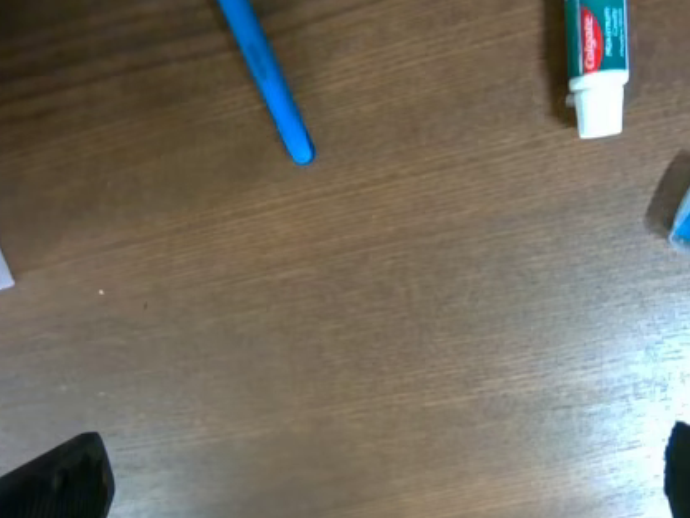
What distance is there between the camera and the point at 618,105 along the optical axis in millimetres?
206

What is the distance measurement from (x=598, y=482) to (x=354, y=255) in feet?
0.526

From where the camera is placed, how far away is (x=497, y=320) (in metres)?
0.245

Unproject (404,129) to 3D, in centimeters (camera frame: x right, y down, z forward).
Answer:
(2.7, -5.7, 23.7)

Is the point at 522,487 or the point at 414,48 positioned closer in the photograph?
the point at 414,48

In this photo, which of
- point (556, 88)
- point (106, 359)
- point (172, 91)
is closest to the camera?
point (556, 88)

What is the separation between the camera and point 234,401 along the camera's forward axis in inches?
10.65

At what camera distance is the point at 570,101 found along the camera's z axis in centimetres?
22.4

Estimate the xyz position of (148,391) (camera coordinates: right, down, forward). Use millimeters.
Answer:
(-100, 67, 276)

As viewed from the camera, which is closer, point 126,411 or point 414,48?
point 414,48

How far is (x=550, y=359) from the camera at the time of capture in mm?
244

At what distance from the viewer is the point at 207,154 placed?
25.1 centimetres

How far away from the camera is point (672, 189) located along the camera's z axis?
22.5 cm

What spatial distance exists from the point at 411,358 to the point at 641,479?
0.125 m

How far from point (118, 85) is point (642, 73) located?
231mm

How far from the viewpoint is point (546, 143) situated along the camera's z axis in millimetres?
229

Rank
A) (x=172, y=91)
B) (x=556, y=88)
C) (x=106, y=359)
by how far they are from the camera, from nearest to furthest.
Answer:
(x=556, y=88), (x=172, y=91), (x=106, y=359)

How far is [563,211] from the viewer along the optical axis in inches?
9.16

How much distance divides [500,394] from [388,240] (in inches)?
3.57

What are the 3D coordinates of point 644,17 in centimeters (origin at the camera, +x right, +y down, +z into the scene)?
(12.3, -10.0, 21.6)

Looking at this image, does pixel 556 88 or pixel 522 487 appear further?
pixel 522 487

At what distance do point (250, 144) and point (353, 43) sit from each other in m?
0.064

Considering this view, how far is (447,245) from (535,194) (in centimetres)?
4.4
